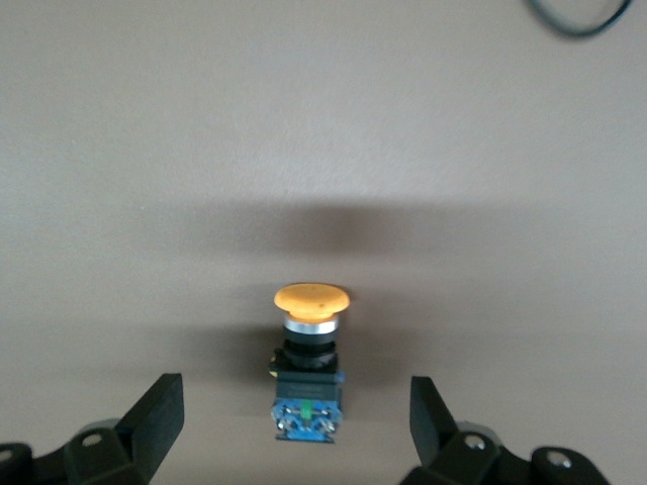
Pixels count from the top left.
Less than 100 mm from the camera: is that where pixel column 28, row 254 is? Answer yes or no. no
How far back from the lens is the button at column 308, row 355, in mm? 199
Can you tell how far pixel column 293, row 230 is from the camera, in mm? 221
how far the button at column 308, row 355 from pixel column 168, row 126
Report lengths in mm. 146
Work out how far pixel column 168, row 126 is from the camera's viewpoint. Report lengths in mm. 217
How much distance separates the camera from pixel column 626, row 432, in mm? 227
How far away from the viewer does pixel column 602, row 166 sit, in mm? 212
